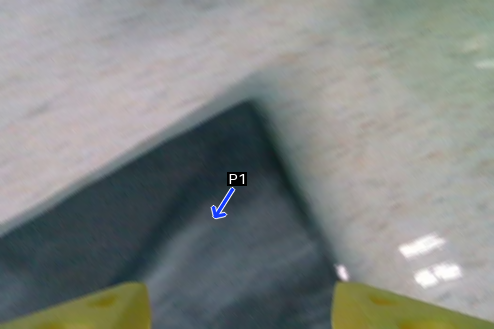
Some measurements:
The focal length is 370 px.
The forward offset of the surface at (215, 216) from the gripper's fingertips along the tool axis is 0.088 m.
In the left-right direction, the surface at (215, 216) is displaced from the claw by 0.012 m to the left.
